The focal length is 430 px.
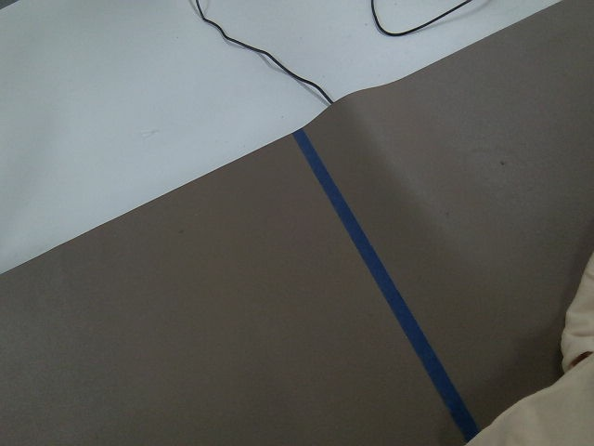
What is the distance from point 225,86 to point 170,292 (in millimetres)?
337

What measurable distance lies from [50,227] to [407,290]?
445 millimetres

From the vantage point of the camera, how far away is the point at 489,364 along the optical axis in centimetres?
25.9

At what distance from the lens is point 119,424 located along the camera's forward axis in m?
0.294

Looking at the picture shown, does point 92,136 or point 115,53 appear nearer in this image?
point 92,136

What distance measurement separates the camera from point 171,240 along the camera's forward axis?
355 millimetres

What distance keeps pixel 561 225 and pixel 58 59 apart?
28.97 inches

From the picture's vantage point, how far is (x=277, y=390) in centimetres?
28.1

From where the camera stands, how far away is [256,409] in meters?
0.278

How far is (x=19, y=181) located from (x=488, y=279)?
0.586m

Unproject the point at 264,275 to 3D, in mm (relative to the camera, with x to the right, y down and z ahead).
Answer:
(-25, 37, 321)

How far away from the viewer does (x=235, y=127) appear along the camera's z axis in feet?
1.752

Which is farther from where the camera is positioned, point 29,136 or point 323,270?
point 29,136

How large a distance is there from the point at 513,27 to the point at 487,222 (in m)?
0.195

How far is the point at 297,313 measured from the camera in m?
0.302

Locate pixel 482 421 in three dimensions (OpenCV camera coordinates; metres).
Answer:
(0.106, 0.112, 0.247)

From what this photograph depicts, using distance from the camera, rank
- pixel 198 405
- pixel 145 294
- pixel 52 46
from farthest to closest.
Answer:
pixel 52 46
pixel 145 294
pixel 198 405

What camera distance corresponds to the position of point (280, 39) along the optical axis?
59.5 cm

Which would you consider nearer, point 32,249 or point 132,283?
point 132,283

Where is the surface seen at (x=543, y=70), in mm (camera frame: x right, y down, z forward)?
(199, -126, 349)

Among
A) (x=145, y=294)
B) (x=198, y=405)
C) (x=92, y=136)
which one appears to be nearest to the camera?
(x=198, y=405)

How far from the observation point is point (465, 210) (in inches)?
12.14

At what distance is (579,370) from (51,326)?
0.360 meters
